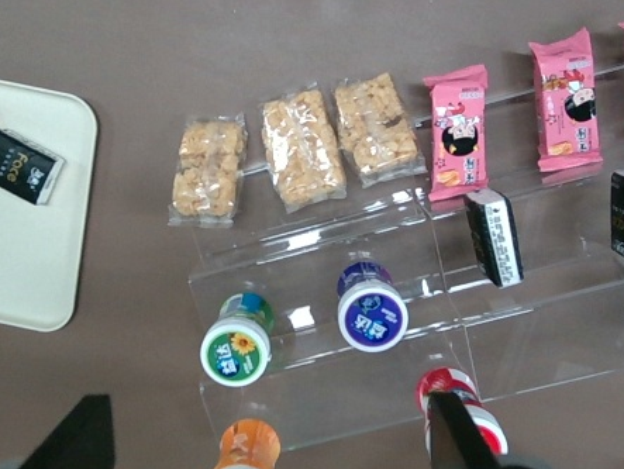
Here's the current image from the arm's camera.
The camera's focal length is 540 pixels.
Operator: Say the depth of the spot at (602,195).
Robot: From the viewpoint of this photo, the spot at (602,195) is 57.0 cm away.
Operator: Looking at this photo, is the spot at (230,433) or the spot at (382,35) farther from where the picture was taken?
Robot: Checking the spot at (230,433) against the spot at (382,35), the farther from the camera turns out to be the spot at (382,35).
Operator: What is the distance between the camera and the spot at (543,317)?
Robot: The depth of the spot at (543,317) is 59.5 cm.
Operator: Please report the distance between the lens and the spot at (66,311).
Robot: In this image, the depth of the spot at (66,311) is roughly 60.9 cm.
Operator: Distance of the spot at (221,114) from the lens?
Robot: The camera is separated from the spot at (221,114) by 56.3 cm.
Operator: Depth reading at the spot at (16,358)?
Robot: The spot at (16,358) sits 62.4 cm from the camera.
